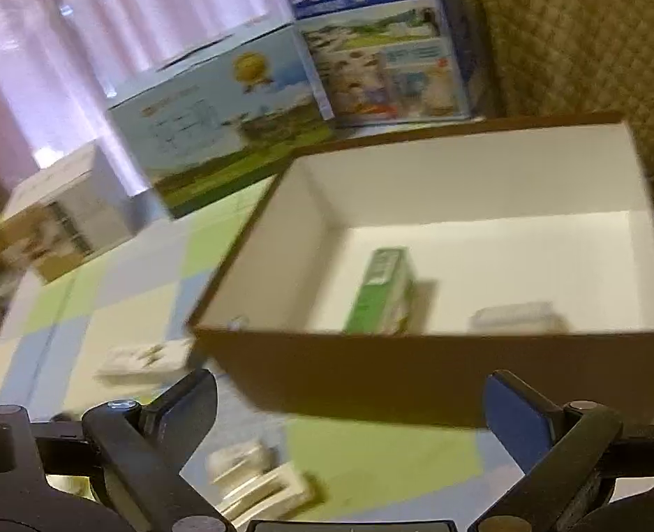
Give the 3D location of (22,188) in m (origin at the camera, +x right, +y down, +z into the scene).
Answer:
(-0.510, -0.125, 0.762)

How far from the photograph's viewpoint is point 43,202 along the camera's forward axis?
69.7cm

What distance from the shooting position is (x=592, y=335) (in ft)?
0.858

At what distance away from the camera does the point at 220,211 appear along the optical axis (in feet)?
2.427

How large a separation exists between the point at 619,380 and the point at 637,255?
0.606 feet

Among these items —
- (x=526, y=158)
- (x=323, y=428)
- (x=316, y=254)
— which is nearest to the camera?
(x=323, y=428)

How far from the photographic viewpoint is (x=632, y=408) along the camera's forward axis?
0.974 feet

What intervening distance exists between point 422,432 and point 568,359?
151mm

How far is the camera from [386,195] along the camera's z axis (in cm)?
55.2

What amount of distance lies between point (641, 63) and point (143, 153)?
818 millimetres

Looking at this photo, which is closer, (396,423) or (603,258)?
(396,423)

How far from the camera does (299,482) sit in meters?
0.368

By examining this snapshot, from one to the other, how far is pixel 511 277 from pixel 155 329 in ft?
1.333

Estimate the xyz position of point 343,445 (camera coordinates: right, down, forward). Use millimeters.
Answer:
(12, 146, 410)

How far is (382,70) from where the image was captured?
2.260ft

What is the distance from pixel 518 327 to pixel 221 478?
25.4 cm

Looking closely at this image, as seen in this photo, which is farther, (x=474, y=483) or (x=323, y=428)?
(x=323, y=428)

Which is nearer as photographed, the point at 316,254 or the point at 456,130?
the point at 456,130

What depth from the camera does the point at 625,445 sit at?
79mm

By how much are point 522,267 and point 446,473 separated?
0.214m

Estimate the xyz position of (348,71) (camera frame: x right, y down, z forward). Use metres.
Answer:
(0.029, -0.278, 0.713)

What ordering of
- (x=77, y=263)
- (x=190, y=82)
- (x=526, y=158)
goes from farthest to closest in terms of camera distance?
1. (x=77, y=263)
2. (x=190, y=82)
3. (x=526, y=158)

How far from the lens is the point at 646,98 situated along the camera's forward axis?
2.509ft
